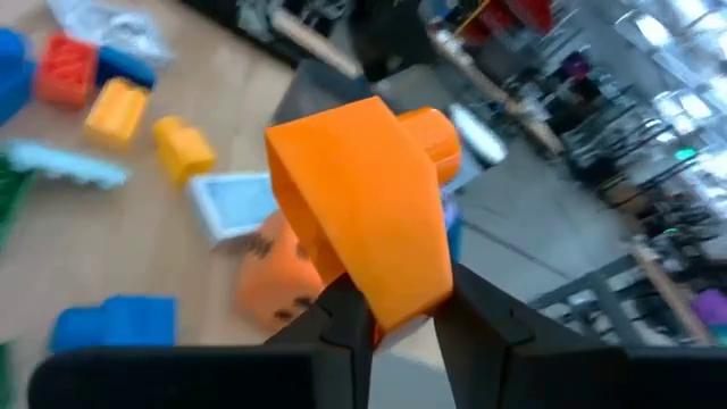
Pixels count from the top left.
Image up/down needed from the tool axis for the orange plastic wedge-shaped brick at pixel (352, 166): Up.
Cam view up-or-down from the gripper's centerline for the blue brick at pixel (119, 64): Up.
the orange plastic wedge-shaped brick at pixel (352, 166) lateral side vs the fingertips: Left.
the blue brick at pixel (119, 64) forward offset from the fingertips along the approach axis: 25.1 cm.
side offset from the jaws to the blue brick at pixel (119, 64): Left: 22.9 cm.
